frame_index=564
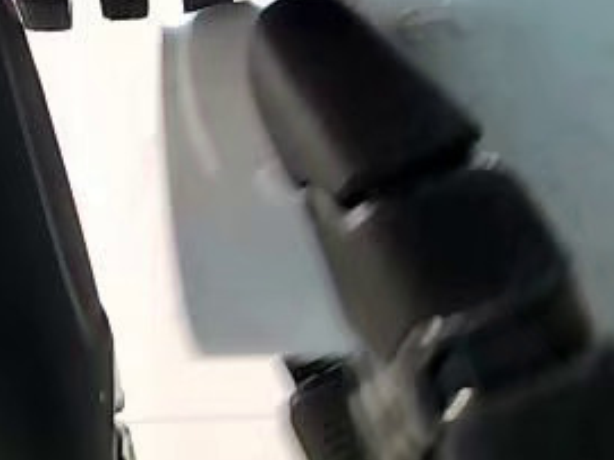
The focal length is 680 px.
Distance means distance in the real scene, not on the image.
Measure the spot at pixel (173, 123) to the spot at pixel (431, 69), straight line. Around 4.0 centimetres.
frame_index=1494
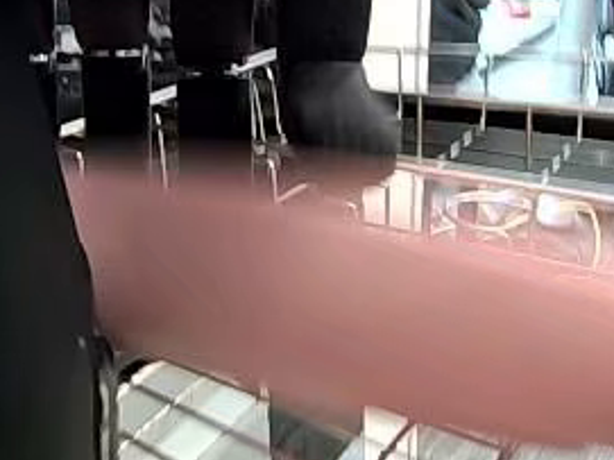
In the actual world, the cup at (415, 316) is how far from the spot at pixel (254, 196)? About 3.1 centimetres.
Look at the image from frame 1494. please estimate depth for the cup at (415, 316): Roughly 11.6 centimetres from the viewpoint.
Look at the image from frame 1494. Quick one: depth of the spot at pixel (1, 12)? 5.8 centimetres.
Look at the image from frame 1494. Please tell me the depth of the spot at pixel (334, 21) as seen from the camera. I'd estimate 11.2 centimetres.
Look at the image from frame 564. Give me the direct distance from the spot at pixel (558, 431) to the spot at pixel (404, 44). It comes to 5.6 centimetres.
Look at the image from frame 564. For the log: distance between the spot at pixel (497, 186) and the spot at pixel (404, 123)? Estimated: 1.2 centimetres.
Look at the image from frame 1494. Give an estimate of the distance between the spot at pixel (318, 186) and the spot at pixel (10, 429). That's roughly 6.5 centimetres.
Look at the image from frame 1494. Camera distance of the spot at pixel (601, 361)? Approximately 12.0 centimetres.
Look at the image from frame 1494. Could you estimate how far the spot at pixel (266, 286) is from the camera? Roughly 11.1 centimetres.
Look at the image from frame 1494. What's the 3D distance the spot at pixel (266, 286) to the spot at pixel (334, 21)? Around 4.4 centimetres.
